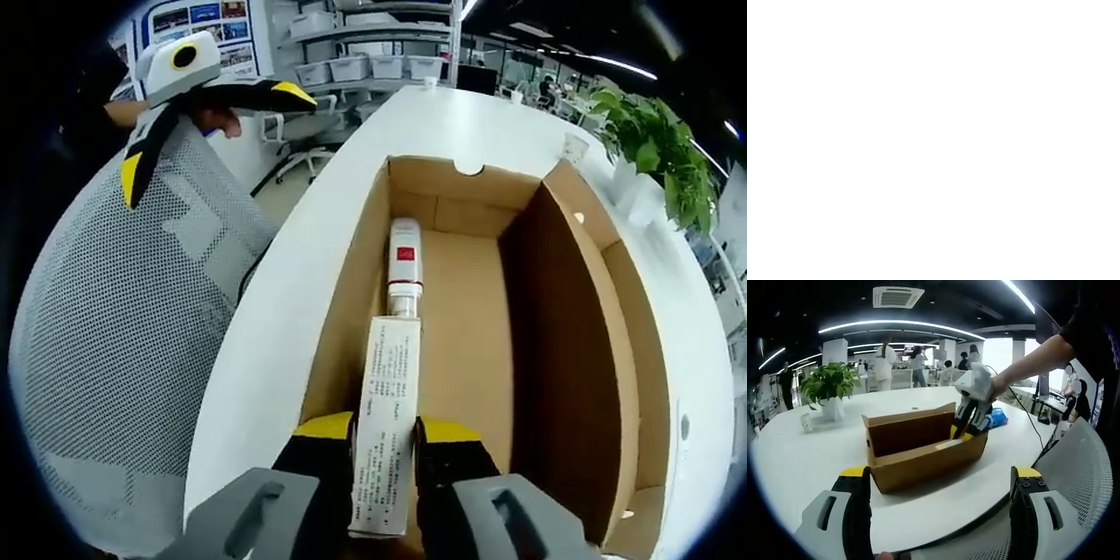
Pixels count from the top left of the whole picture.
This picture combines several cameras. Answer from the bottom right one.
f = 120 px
### Give me the range from the camera to the surface at (983, 318).
About 3.350 metres

### Does the brown cardboard shoe box at pixel (922, 455) lie farther from the camera than the blue packet at pixel (997, 418)? Return a boolean.
False

### Tell me the distance between the blue packet at pixel (997, 418) and the brown cardboard shoe box at pixel (922, 455).
About 0.426 metres

### depth from camera for the surface at (947, 507)
About 0.197 metres

